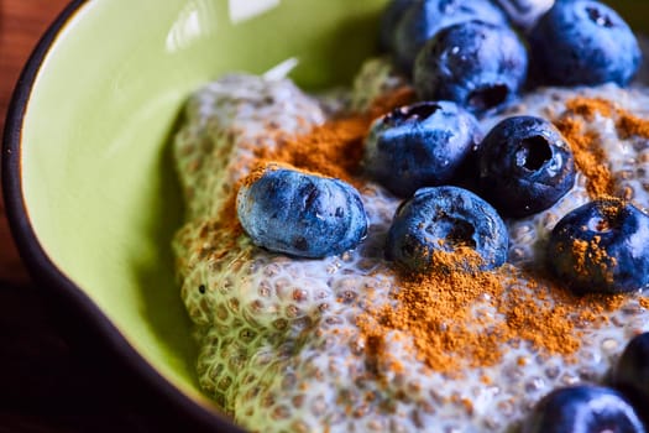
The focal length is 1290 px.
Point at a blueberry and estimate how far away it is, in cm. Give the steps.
Pixel: (301, 213)
Opposite edges: (236, 199), (366, 227)
Size in the image = √((366 - 236)² + (227 - 199)²) = 133 px
True size ≈ 1.5 cm
Depth = focal length · true size / size in the image = 1290 · 1.5 / 133 = 14.5 cm
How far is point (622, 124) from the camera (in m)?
0.162
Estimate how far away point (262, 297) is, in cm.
14.6
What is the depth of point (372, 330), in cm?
14.1
